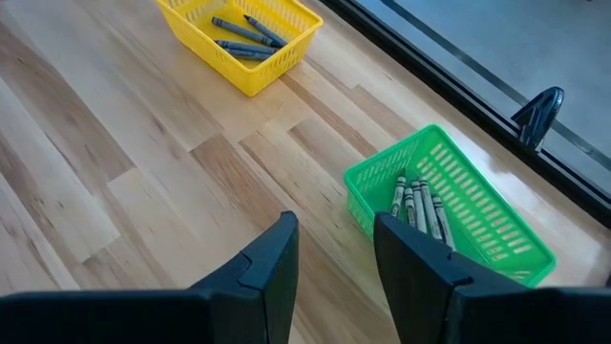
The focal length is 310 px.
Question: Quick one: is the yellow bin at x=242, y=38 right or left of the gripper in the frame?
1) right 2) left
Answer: 2)

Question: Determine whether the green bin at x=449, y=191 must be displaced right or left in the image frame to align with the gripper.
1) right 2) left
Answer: 2)

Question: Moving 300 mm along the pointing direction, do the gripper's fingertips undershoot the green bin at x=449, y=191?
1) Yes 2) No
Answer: 2)

